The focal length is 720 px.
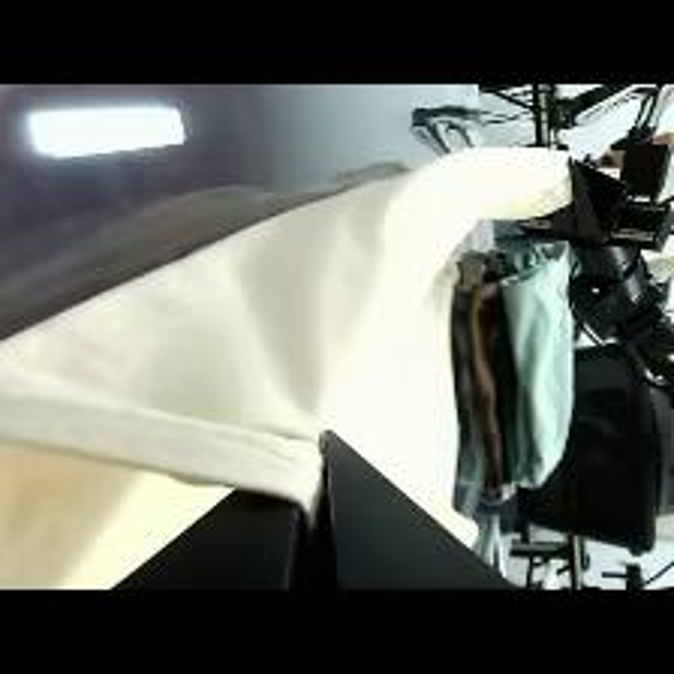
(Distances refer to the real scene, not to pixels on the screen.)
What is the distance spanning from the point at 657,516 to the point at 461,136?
1.164 m

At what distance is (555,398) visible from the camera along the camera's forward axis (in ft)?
3.389

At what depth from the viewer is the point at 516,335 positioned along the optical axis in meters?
0.954

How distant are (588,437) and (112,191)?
5.452 feet

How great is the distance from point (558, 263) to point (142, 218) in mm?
784

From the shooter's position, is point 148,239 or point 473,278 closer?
point 148,239

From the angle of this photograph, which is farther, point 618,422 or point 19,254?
point 618,422

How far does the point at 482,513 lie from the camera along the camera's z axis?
1010 millimetres

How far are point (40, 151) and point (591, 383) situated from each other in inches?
67.87

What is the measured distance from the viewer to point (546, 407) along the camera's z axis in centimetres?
101.6

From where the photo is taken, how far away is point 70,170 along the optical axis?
28.4 centimetres

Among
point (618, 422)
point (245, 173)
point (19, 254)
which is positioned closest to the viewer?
point (19, 254)

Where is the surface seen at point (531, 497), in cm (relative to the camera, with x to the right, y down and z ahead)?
(55.0, 38.0, 183.3)

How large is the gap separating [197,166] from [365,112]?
0.286 metres

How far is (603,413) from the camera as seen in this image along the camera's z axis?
1751mm

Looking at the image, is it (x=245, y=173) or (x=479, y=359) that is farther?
(x=479, y=359)

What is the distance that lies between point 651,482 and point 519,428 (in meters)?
0.824

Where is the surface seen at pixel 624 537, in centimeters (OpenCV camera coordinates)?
(72.1, 43.9, 168.0)

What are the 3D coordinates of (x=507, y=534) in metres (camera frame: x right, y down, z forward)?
(0.325, 0.313, 1.218)

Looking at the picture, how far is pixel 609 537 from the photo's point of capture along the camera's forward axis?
1705mm

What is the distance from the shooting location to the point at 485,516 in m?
1.007

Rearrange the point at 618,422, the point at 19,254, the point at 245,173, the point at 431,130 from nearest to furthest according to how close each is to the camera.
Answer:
the point at 19,254, the point at 245,173, the point at 431,130, the point at 618,422

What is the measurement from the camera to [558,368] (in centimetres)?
102.3
